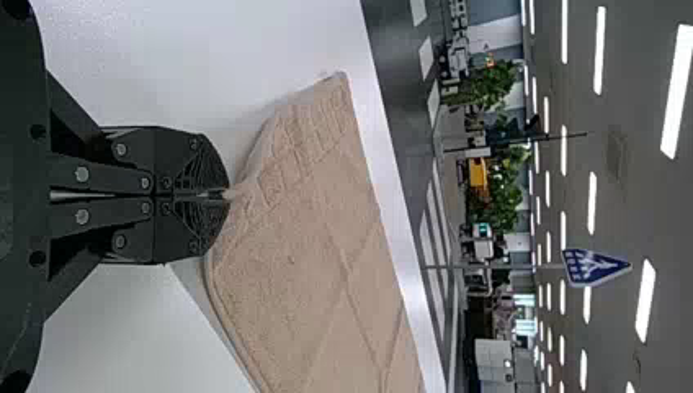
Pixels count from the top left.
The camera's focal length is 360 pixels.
depth from camera for the spot at pixel column 301, row 33
Give it in m.
Answer: 0.42
depth from camera for the spot at pixel column 569, row 84
Give it in m.
Answer: 7.19
depth from camera for the spot at pixel column 72, row 54
Give it in m.
Answer: 0.20
depth from camera for the spot at pixel column 662, row 141
Give it in m.
Answer: 3.60
depth from camera for the spot at pixel column 504, row 180
Give it in m.
Answer: 11.06
depth from camera for the spot at pixel column 411, row 48
Give it in m.
Answer: 5.56
Quick sanity check: the spot at pixel column 644, row 162 more than 1.8 metres out from the camera?
Answer: yep
